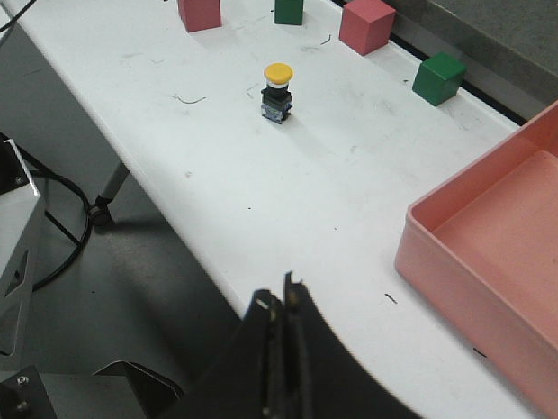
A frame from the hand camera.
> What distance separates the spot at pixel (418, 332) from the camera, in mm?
It's 457 millimetres away.
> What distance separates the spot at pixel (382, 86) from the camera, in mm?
It's 680 millimetres away.
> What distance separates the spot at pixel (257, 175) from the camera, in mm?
It's 570 millimetres away.
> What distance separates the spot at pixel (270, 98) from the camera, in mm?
It's 601 millimetres away.
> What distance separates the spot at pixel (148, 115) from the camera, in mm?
It's 621 millimetres away.
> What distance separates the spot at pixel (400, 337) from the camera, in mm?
It's 453 millimetres away.
